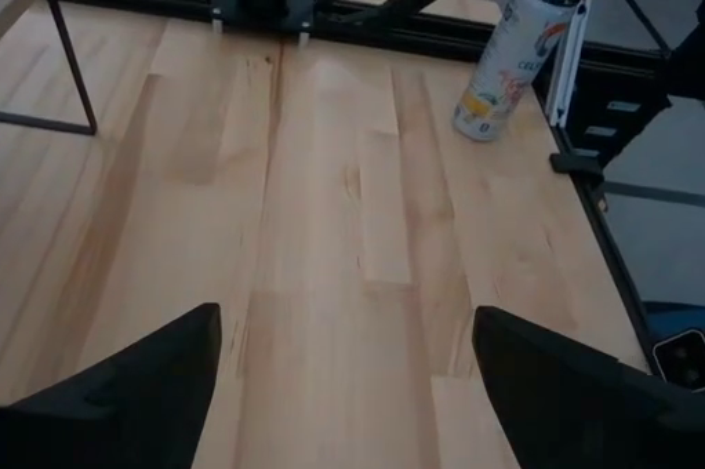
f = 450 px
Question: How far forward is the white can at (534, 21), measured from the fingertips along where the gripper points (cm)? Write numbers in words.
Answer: Thirty-four centimetres.

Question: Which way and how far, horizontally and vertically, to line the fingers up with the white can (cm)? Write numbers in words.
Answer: Right by eighteen centimetres; up by eleven centimetres.

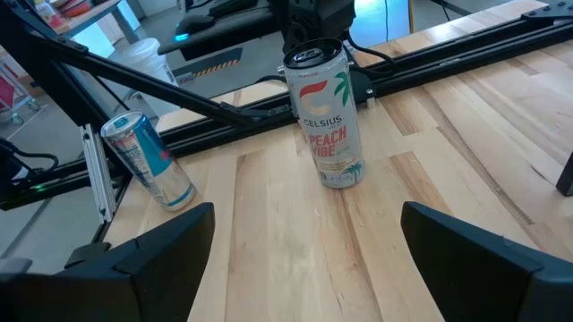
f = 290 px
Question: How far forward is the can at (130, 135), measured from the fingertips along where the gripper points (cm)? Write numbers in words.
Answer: Twenty-two centimetres.

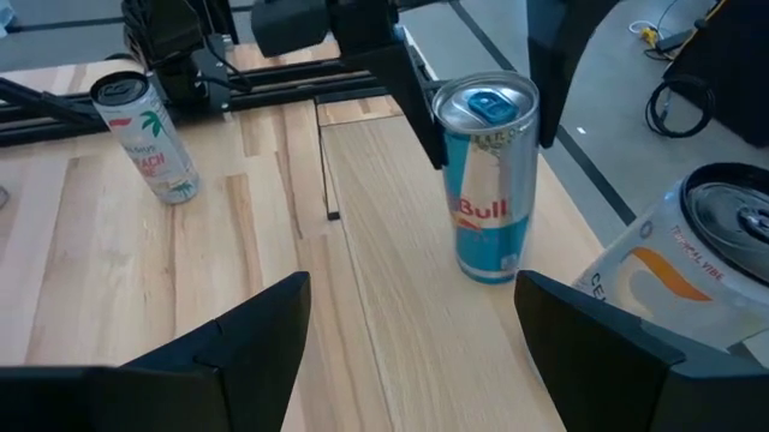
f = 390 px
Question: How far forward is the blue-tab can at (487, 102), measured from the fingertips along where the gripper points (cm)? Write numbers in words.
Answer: Eleven centimetres.

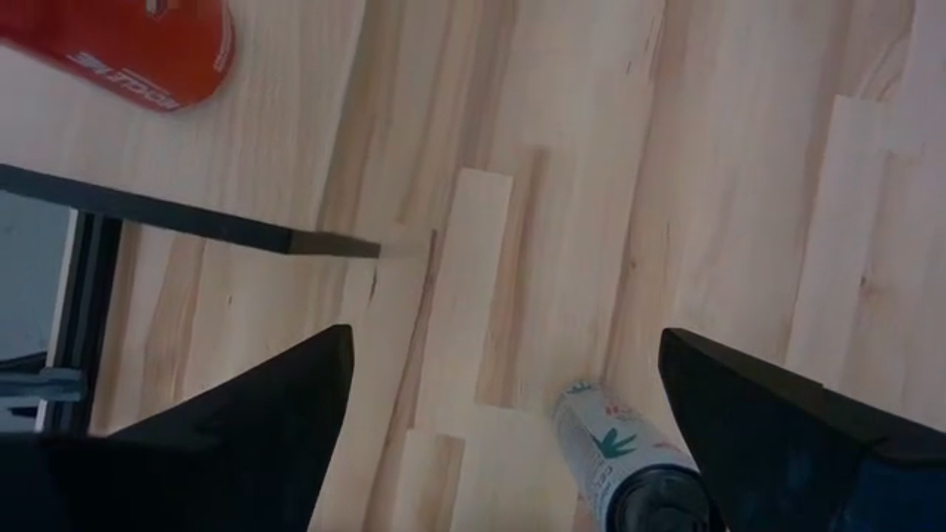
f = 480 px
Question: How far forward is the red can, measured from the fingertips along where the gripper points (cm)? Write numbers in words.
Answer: Nine centimetres.

